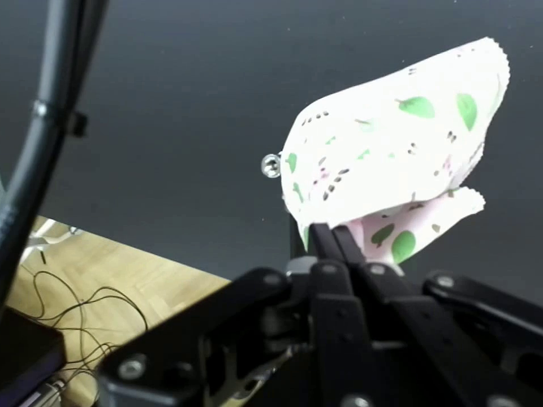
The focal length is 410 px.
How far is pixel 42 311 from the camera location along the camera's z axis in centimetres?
225.3

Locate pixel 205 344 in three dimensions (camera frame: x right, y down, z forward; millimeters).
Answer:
(-15, 32, 94)

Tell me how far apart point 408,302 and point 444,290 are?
20mm

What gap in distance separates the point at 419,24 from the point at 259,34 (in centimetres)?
18.3

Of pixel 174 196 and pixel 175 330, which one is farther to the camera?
pixel 174 196

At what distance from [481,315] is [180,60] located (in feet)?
1.75

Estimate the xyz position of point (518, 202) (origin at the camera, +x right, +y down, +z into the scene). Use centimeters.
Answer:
(27.9, -0.1, 48.0)

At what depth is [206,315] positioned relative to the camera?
102mm

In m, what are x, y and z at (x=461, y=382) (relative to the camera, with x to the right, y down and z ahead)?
(0.034, 0.032, 0.076)

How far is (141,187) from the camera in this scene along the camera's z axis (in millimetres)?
673

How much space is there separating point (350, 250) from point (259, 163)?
17.33 inches

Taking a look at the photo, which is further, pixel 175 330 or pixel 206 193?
pixel 206 193

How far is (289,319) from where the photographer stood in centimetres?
12.3

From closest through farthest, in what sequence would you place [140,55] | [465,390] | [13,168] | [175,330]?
[465,390], [175,330], [140,55], [13,168]

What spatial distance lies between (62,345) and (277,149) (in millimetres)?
2194

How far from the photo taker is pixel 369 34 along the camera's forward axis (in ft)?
1.53

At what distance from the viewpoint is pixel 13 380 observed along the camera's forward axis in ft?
6.30

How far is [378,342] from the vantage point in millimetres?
105

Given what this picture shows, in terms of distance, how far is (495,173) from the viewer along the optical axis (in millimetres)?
477

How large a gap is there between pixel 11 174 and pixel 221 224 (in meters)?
0.45

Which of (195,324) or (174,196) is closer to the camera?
(195,324)

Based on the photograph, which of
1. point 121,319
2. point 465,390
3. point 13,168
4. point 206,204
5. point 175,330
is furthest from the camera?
point 121,319

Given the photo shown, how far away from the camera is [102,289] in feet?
6.56
